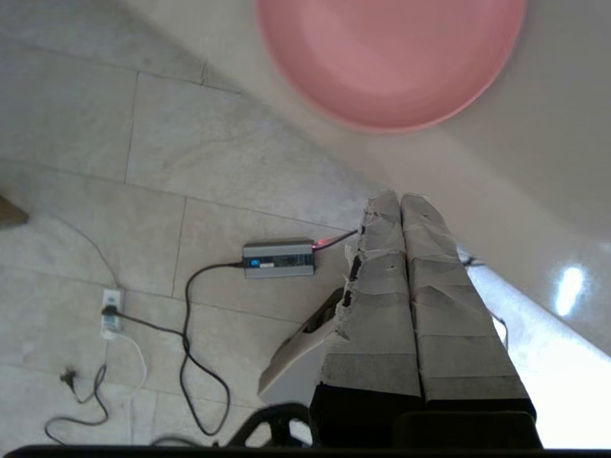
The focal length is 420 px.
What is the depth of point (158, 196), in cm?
124.6
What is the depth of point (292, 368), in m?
1.105
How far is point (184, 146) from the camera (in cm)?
122.0
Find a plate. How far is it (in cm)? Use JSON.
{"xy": [390, 57], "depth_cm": 33.4}
